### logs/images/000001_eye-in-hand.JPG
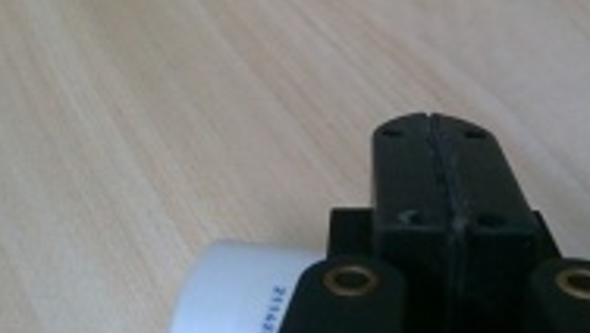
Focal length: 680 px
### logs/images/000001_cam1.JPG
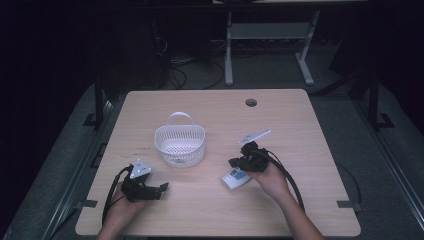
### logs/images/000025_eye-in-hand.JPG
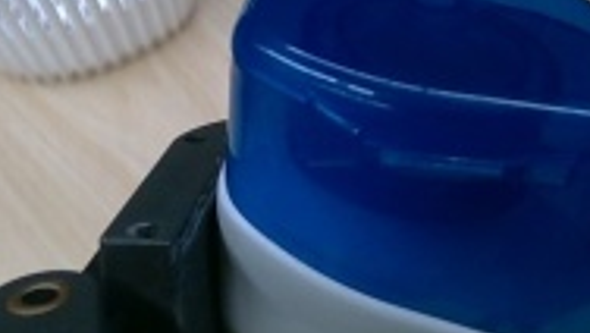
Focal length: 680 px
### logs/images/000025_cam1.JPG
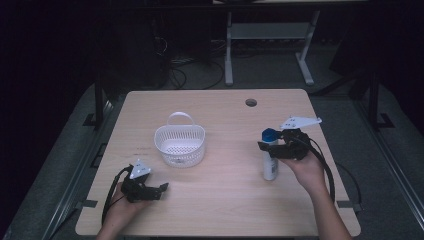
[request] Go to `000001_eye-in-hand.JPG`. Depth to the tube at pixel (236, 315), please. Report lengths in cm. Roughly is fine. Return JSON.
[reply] {"estimate_cm": 13}
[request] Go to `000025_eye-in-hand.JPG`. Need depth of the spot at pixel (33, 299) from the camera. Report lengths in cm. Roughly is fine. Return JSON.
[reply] {"estimate_cm": 7}
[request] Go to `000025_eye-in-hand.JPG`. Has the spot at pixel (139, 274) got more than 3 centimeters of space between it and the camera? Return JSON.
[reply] {"estimate": true}
